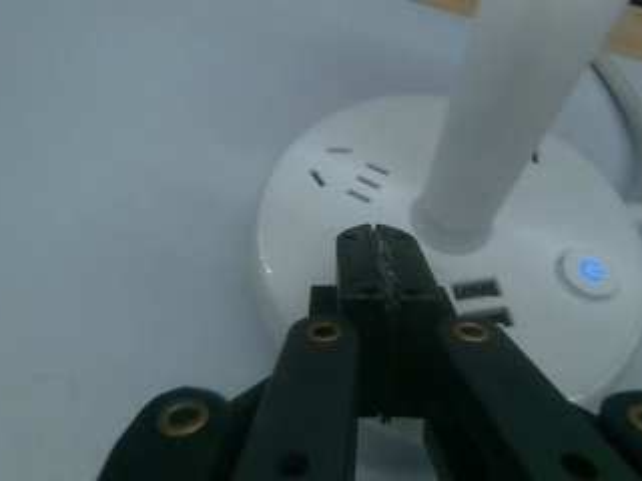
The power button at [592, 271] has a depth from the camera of 12.1 cm.
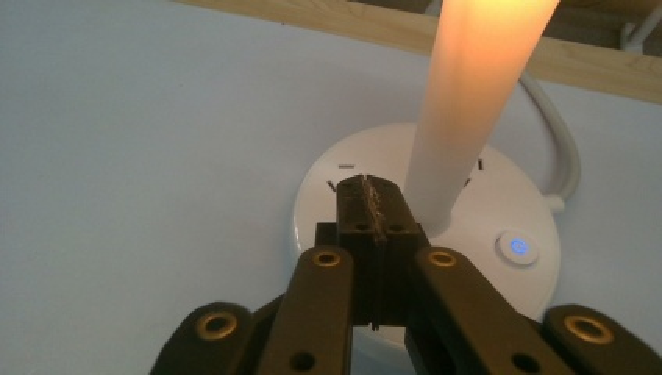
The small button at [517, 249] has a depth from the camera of 13.9 cm.
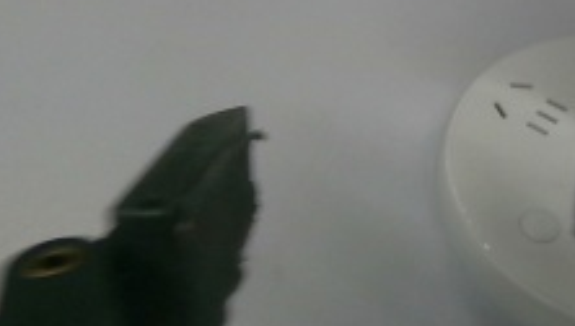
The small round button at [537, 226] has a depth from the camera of 16.4 cm.
